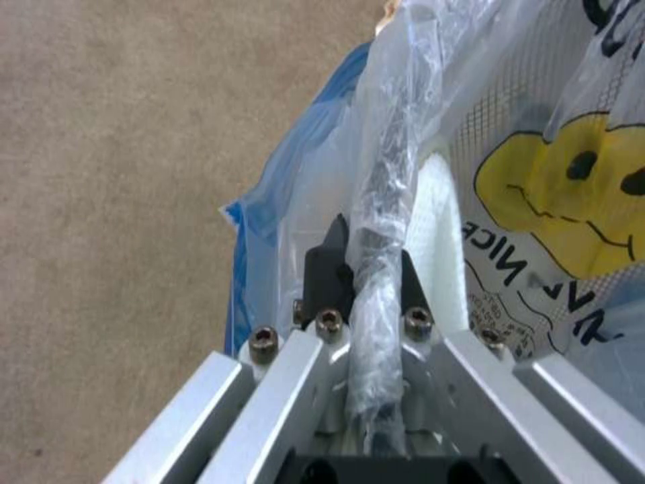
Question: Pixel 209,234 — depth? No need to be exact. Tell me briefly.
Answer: About 443 mm.

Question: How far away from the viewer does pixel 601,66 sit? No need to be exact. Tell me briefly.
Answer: 154 mm from the camera.

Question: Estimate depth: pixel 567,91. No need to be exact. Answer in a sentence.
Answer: Its depth is about 165 mm.

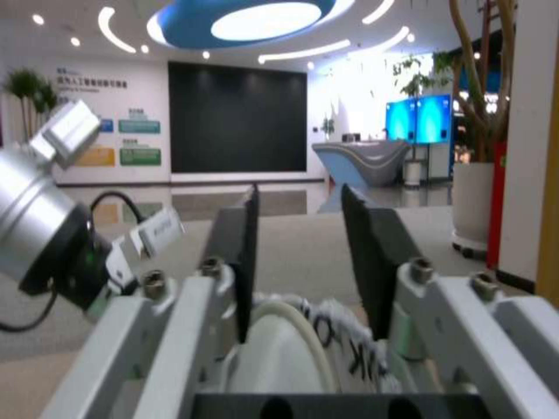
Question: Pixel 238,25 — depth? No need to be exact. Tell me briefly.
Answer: About 5053 mm.

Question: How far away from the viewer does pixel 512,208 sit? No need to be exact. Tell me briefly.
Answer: 1366 mm from the camera.

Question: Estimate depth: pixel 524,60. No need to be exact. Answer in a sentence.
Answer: Its depth is about 1286 mm.

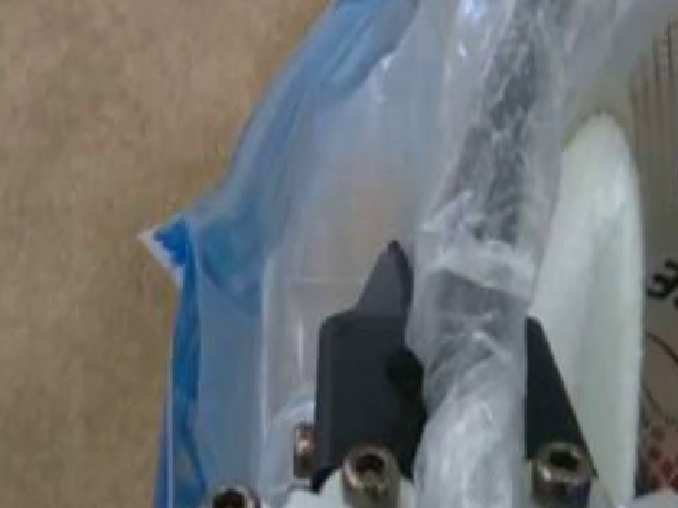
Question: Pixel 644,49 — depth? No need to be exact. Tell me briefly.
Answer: About 167 mm.

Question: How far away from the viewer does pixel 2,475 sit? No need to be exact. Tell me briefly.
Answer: 429 mm from the camera.

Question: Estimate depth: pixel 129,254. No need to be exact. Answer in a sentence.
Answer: Its depth is about 509 mm.

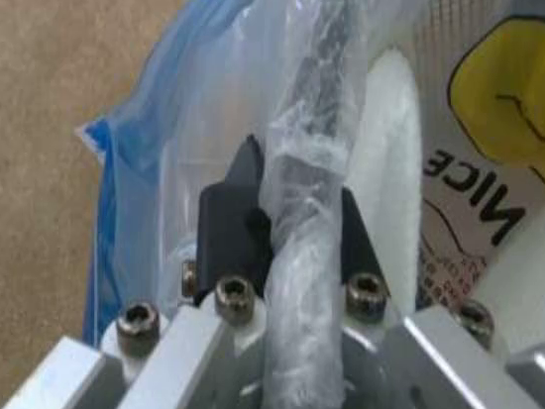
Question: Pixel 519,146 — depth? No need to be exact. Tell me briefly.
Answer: About 214 mm.

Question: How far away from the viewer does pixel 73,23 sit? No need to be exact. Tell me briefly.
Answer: 565 mm from the camera.

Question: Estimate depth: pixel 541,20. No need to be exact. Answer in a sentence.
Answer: Its depth is about 179 mm.

